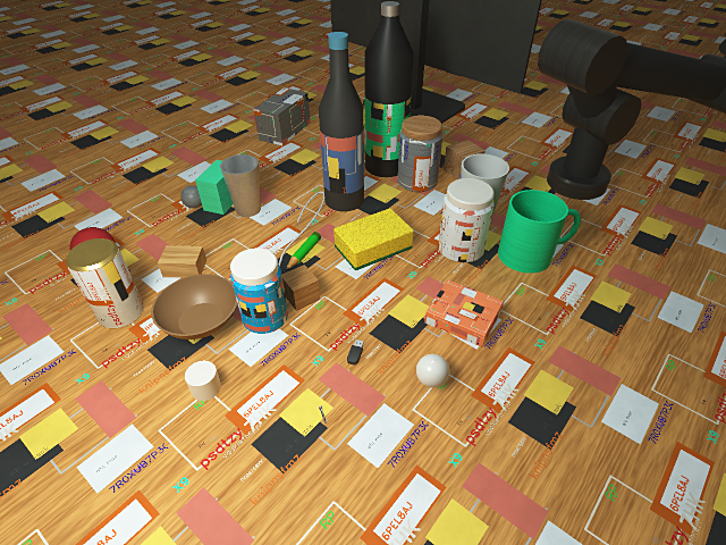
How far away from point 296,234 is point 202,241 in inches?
6.47

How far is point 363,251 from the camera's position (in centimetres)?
78.7

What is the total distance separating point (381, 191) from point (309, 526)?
0.630 meters

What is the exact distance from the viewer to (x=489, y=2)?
983 millimetres

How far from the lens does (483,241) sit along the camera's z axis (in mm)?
797

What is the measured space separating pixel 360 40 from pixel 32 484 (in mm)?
1138

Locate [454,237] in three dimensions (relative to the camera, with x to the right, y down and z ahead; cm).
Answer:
(14.5, -5.5, 78.5)

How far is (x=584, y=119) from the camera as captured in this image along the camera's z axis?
2.842 ft

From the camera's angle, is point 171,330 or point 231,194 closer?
point 171,330

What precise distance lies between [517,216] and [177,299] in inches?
20.74

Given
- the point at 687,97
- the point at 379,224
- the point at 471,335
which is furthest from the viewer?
the point at 687,97

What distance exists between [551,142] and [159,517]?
1029 mm

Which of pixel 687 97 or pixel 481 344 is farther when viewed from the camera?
pixel 687 97

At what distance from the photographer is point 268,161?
3.477 ft

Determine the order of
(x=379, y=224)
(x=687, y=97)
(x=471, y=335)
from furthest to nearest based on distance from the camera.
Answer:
(x=687, y=97), (x=379, y=224), (x=471, y=335)

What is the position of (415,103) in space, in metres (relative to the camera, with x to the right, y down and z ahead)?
(0.129, -0.411, 1.205)

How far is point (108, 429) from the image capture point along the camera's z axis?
0.604 meters

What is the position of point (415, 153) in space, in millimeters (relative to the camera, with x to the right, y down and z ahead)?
(97, -218, 909)

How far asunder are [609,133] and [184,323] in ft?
2.513

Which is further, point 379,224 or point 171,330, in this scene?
point 379,224

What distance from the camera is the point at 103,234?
79.1cm

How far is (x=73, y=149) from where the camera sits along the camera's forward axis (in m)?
1.105

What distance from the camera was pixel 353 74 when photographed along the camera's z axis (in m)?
1.404
